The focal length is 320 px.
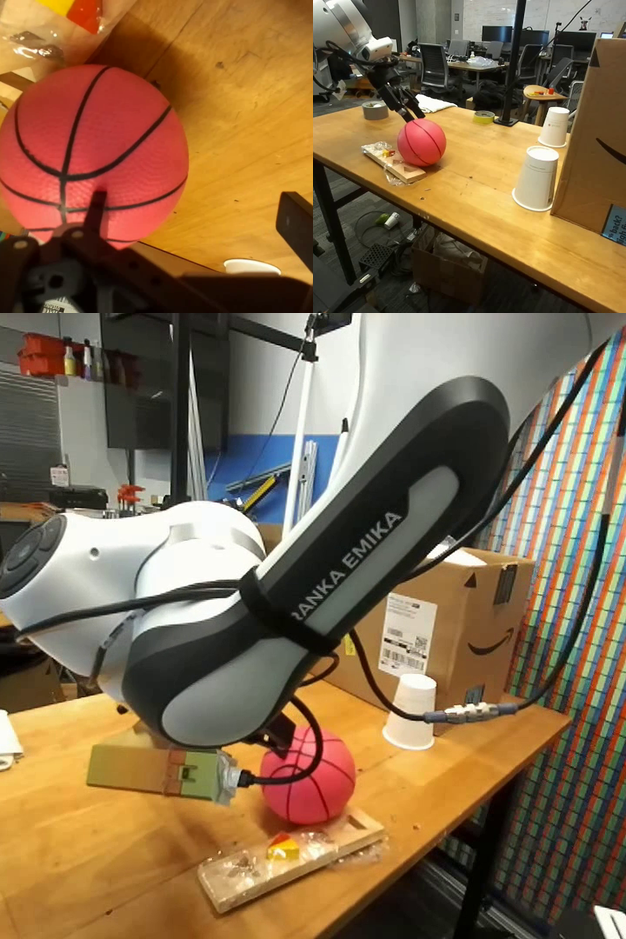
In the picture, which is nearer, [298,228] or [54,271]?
[54,271]

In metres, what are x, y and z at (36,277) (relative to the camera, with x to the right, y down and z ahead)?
(-0.040, 0.041, 0.104)

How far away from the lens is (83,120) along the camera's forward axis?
0.153 metres

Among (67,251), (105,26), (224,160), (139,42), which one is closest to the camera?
(67,251)

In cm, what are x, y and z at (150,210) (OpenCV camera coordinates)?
(-0.3, 3.0, 17.2)

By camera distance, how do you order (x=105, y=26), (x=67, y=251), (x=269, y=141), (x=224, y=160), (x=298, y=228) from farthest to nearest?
(x=224, y=160) > (x=269, y=141) > (x=105, y=26) > (x=298, y=228) > (x=67, y=251)

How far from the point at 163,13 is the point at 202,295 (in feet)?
0.484

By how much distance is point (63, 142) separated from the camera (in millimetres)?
150

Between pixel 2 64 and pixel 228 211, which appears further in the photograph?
pixel 228 211

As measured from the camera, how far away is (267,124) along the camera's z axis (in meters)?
0.234

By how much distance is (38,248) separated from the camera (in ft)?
0.348

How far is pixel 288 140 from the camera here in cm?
24.6

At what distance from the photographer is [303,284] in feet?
0.314

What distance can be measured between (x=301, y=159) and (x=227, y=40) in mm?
130

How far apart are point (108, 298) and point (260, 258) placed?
17.51 inches

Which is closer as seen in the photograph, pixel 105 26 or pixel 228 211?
pixel 105 26

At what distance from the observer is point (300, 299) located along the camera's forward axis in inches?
3.48

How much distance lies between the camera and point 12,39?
19.0 centimetres

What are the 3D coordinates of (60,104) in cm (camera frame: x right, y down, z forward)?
(-4.8, -2.6, 15.6)

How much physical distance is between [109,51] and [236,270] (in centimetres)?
43.5

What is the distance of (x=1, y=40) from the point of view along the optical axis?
19.3 centimetres

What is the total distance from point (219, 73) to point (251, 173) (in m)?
0.124

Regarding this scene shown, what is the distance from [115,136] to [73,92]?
3.2 centimetres
